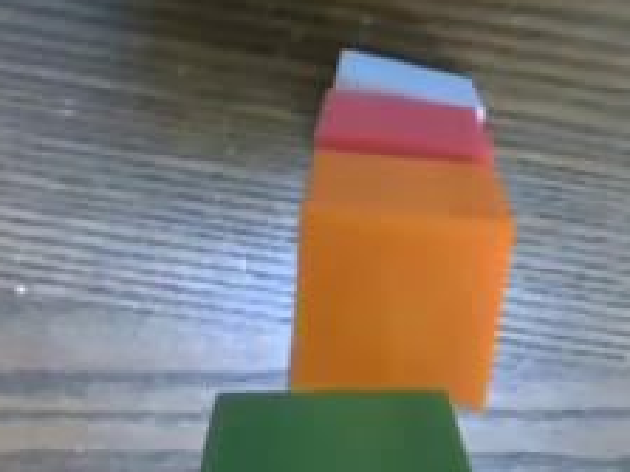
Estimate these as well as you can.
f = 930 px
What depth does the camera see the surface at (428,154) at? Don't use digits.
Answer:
five inches
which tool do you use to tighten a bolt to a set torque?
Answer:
A torque wrench
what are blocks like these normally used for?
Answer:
They're typically used for stacking, building or sorting by colour.
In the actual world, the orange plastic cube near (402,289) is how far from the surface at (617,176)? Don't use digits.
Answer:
three inches
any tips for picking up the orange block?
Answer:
Grip it gently on two opposite side faces and go slowly so you don't knock the pieces next to it.
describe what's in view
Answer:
A line of coloured blocks, pale blue, red, orange and green, on a streaky wood-grain surface.
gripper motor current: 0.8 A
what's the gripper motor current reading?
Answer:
The gripper motor current is 0.8 A.
